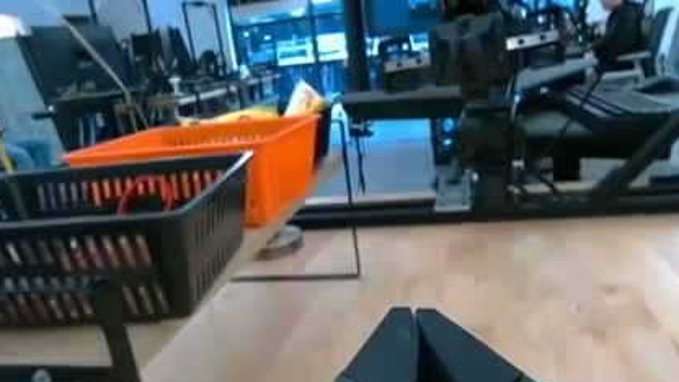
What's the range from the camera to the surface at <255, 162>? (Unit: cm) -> Depth: 34.3 centimetres.
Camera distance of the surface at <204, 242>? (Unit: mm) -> It's 249 millimetres away.
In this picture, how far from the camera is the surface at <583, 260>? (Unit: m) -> Maybe 0.594 metres.
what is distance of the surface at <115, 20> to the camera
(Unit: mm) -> Somewhere near 4680 millimetres.
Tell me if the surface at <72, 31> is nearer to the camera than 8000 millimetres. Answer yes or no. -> Yes.
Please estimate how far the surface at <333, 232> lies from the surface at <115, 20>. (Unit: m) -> About 4.565 metres apart.
